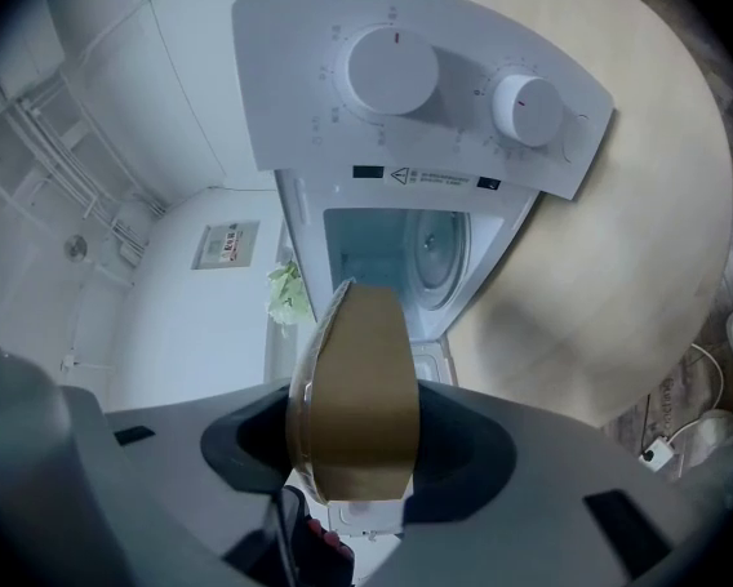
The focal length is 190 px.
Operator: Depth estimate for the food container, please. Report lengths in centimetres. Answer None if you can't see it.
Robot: 7.9 cm
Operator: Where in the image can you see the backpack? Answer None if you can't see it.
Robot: None
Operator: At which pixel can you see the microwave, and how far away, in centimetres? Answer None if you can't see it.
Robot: (x=325, y=119), 7.2 cm
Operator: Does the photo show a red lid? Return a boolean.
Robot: False
